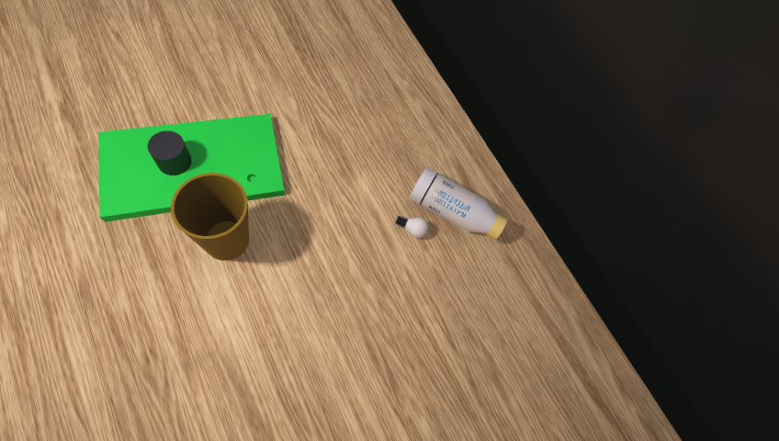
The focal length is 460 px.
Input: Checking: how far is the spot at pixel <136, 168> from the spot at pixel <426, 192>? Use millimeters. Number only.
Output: 345
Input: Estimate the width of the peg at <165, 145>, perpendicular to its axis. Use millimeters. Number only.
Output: 39
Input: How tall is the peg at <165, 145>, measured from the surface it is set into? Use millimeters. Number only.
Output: 36
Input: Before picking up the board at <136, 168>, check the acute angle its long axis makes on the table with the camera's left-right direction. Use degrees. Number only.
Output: 14
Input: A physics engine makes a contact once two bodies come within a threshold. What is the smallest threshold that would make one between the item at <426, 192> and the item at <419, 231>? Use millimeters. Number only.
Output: 15
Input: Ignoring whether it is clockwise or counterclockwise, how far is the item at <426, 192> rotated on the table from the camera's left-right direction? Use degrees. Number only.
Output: 29
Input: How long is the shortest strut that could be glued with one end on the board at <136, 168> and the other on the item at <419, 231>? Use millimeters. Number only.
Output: 140
